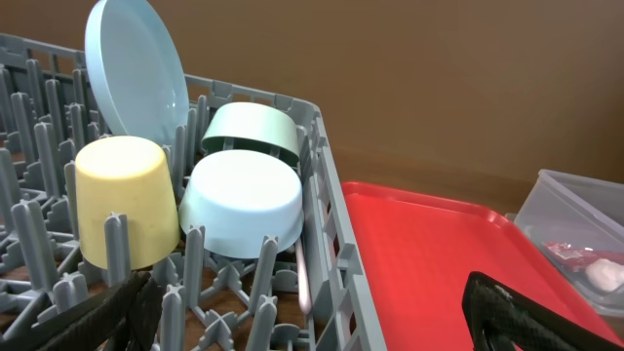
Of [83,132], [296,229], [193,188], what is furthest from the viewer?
[83,132]

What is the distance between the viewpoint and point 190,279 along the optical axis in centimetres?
24.4

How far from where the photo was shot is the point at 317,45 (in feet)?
1.796

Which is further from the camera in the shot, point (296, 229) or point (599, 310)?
point (599, 310)

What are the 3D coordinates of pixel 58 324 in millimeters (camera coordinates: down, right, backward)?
(30, -51, -63)

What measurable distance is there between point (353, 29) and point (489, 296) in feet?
1.764

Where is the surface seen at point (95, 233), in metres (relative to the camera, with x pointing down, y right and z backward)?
(0.040, -0.153, -0.221)

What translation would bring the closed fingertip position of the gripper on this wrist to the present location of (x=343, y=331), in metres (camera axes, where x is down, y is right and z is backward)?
(0.059, 0.020, -0.094)

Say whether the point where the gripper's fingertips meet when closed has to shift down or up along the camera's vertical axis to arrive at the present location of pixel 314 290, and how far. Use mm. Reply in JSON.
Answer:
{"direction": "down", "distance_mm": 64}

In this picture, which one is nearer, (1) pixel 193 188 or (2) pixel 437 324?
(1) pixel 193 188

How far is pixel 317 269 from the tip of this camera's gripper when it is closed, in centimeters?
17.6

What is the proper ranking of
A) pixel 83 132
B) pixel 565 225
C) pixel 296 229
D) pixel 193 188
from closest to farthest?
pixel 193 188 < pixel 296 229 < pixel 83 132 < pixel 565 225

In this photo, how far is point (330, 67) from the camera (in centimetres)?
56.8

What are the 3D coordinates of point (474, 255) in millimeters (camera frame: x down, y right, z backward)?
(106, 216, -420)

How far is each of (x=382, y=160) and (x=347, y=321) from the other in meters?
0.458

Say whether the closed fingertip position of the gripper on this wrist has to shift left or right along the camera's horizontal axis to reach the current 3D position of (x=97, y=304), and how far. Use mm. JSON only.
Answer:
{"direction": "left", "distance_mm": 48}

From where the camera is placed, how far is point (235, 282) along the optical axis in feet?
0.911

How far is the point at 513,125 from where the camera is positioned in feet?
2.130

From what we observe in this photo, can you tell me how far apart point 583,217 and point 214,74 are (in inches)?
23.44

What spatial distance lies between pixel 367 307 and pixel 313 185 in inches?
7.23

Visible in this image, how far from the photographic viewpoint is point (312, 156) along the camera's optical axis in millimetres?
399

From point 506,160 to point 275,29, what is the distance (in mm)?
556

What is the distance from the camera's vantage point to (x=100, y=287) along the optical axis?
0.251 metres

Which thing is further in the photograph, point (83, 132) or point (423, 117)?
point (423, 117)

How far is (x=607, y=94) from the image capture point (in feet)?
2.059

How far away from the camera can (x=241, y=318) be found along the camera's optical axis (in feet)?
0.818

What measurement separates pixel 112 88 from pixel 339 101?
392 millimetres
